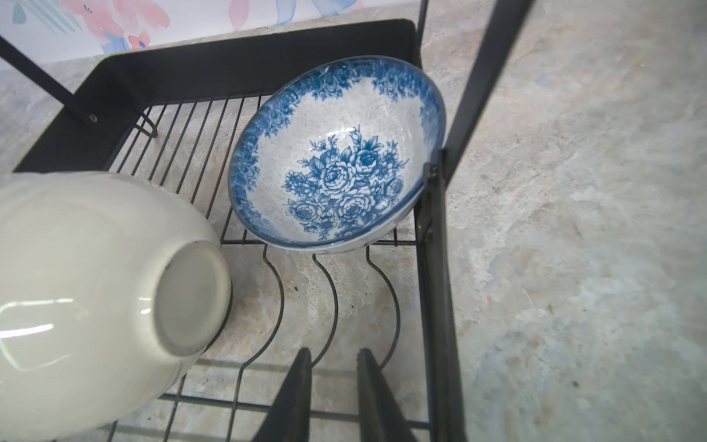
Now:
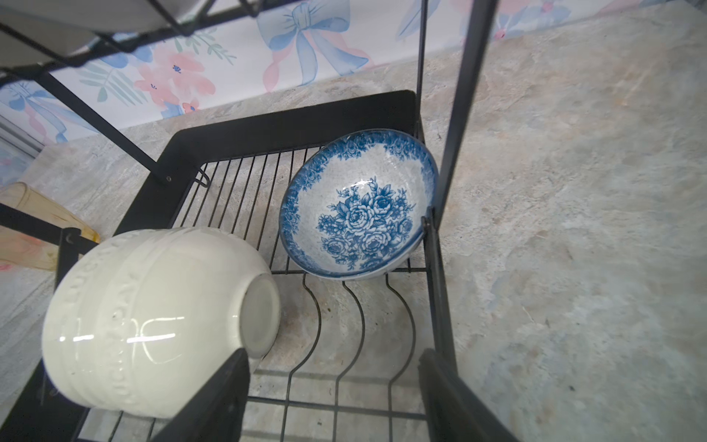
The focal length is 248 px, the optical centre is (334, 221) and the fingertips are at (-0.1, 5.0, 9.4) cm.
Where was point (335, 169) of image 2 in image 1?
[309, 113]
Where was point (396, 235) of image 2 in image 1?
[382, 199]
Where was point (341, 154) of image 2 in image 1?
[317, 91]
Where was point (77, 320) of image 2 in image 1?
out of view
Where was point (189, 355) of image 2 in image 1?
[79, 356]
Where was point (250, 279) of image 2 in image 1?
[177, 248]
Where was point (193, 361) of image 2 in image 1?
[88, 364]
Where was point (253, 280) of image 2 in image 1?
[182, 249]
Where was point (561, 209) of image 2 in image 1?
[570, 178]
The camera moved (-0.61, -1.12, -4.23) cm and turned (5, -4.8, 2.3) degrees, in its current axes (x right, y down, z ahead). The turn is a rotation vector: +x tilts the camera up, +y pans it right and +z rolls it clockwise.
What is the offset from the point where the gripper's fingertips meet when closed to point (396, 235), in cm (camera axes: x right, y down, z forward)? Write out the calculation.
In image 1: (382, 199)
Lens distortion: small, but non-square pixels can throw off triangulation
Depth ≈ 19.0 cm
Right of the camera = (x - centre x) · depth / focal length = (396 - 334) · 19.0 / 248 = 4.8 cm
Down from the camera = (y - centre y) · depth / focal length = (235 - 221) · 19.0 / 248 = 1.1 cm
From the fingertips = (right, down, depth) - fingertips = (4.8, 1.1, 19.0) - (-0.1, 5.0, 9.4) = (4.9, -3.9, 9.6) cm
Between the fingers? no
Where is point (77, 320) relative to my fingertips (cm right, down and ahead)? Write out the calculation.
In image 1: out of view, so can't triangulate
Depth ≈ 13.0 cm
Right of the camera ≈ -13.5 cm
Down from the camera ≈ 4.9 cm
From the fingertips = (right, down, depth) - fingertips = (-13.5, 4.9, 13.0) - (-0.1, 5.0, 9.4) = (-13.4, -0.1, 3.6) cm
Between the fingers? no
